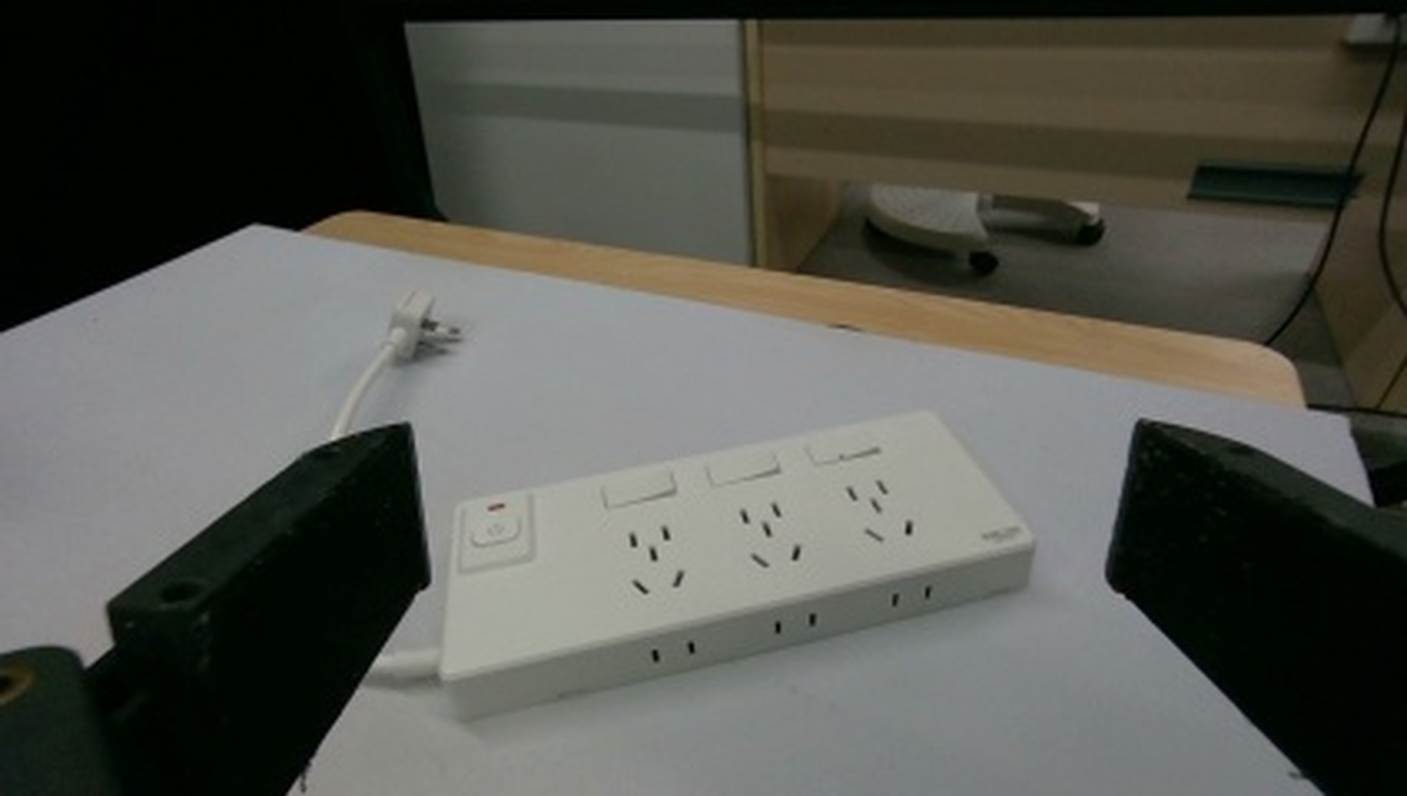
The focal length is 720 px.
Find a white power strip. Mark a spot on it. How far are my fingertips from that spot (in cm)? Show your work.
Where the fingertips would meet: pixel (759, 439), depth ≈ 11.2 cm
White power strip: pixel (638, 572), depth ≈ 26.3 cm
Ahead = object depth - fingertip depth = 26.3 - 11.2 = 15.1 cm
Right of the fingertips ≈ -3.2 cm
Down from the fingertips ≈ 5.7 cm
Distance = √(ahead² + right² + down²) = √(15.1² + (-3.2)² + 5.7²) = 16.5 cm
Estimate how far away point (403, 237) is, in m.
0.664
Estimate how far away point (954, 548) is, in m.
0.262
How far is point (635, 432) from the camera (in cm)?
36.9
